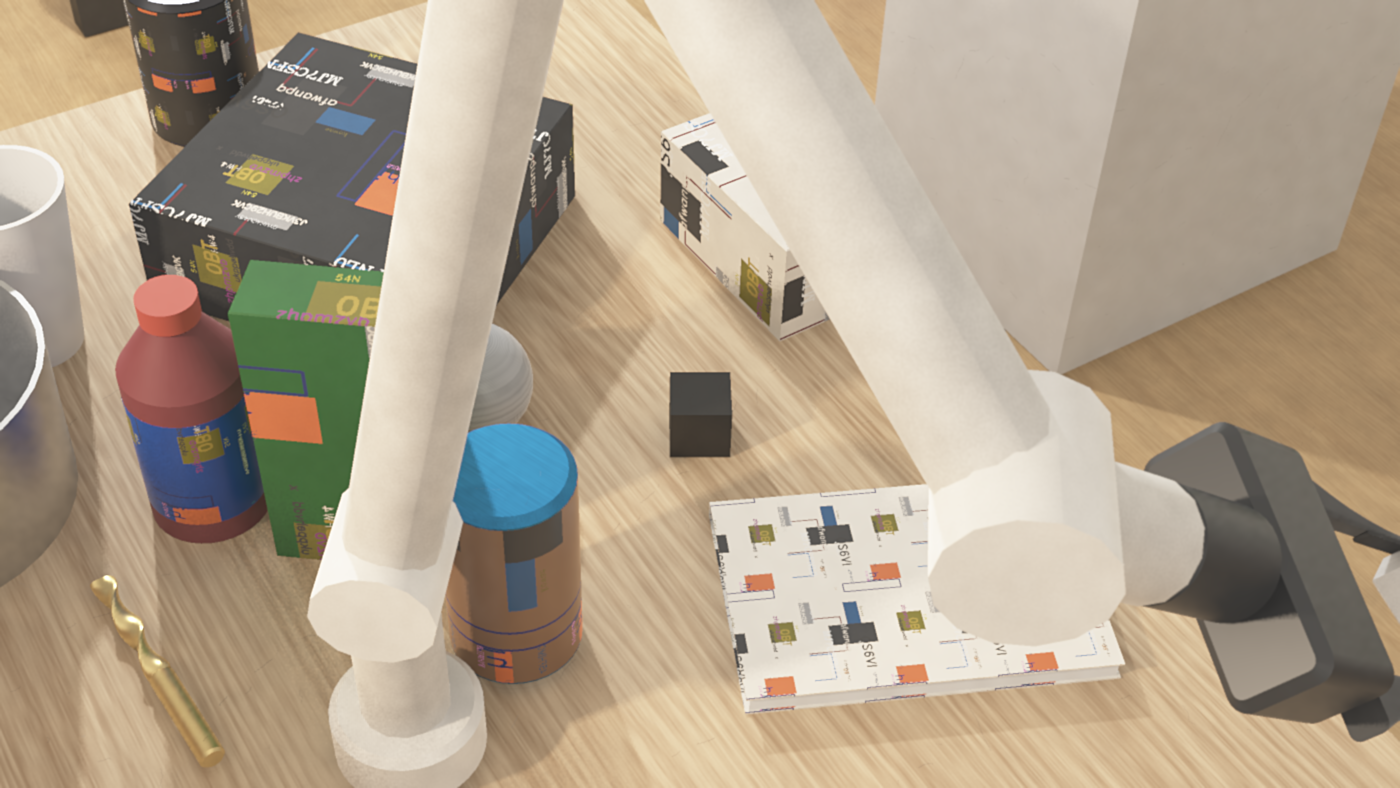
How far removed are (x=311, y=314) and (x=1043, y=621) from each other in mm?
436

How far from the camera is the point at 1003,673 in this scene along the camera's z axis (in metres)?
0.921

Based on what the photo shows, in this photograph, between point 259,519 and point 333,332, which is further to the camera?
point 259,519

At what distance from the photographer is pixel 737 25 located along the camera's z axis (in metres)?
0.515

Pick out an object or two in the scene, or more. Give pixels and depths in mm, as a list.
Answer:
- bottle (189, 416): 919 mm
- can (516, 555): 853 mm

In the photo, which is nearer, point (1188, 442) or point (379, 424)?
point (1188, 442)

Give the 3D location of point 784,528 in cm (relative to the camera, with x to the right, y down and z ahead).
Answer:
(4.4, 7.0, 98.5)

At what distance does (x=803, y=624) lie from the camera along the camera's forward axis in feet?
3.084

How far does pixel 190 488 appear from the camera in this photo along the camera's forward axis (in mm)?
953

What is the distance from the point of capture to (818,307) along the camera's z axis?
1.104 m

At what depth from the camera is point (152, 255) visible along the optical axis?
1089 mm

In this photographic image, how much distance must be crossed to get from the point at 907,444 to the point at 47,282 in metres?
0.647

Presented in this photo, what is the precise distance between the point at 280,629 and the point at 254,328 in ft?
0.554

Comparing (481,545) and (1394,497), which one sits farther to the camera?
(1394,497)

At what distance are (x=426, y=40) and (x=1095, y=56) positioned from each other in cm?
162.1

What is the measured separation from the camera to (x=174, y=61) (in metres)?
1.167

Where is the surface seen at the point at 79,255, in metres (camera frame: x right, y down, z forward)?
(-0.376, -0.084, 1.143)

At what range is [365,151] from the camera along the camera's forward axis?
110.5 cm
